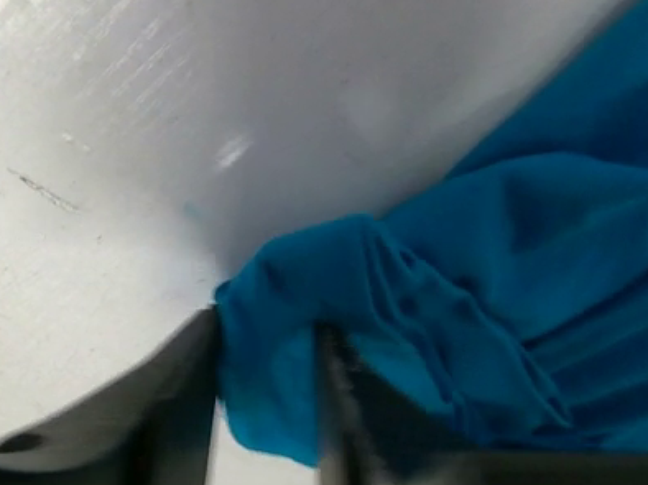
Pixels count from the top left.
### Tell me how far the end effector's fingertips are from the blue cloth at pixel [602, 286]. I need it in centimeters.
Distance is 8.4 cm.

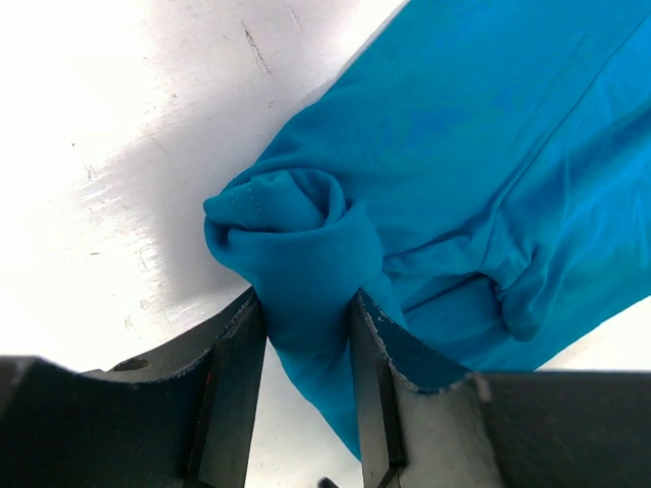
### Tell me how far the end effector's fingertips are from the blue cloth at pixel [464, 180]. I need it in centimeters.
Distance is 8.2 cm.

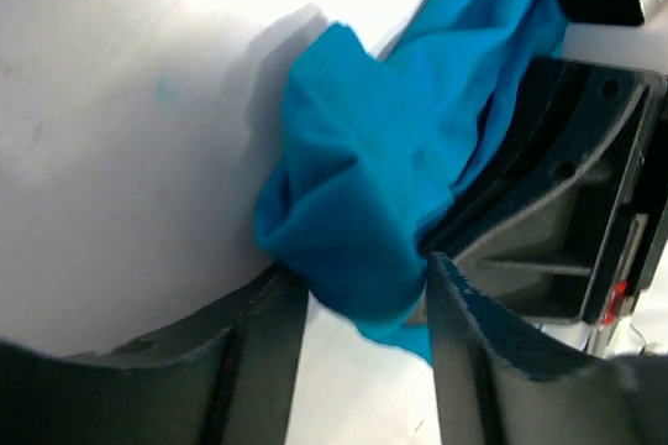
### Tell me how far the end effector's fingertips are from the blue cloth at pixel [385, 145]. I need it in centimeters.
Distance is 3.8 cm.

